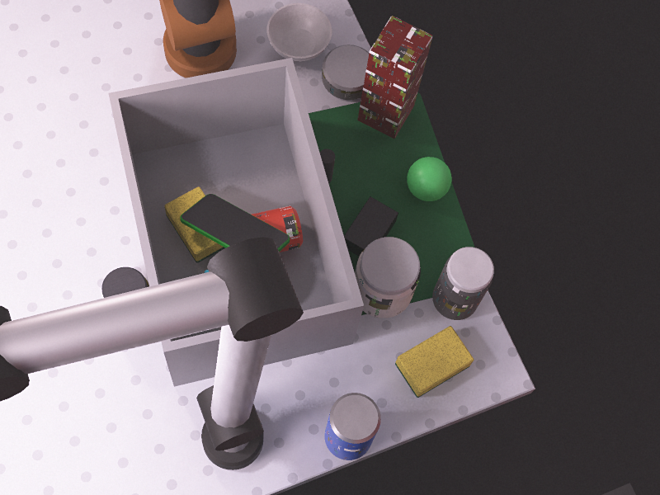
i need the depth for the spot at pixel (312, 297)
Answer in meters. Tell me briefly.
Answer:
1.51 meters.
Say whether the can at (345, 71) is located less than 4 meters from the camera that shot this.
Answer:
yes
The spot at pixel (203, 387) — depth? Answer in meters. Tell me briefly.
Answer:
It's roughly 1.45 meters from the lens.
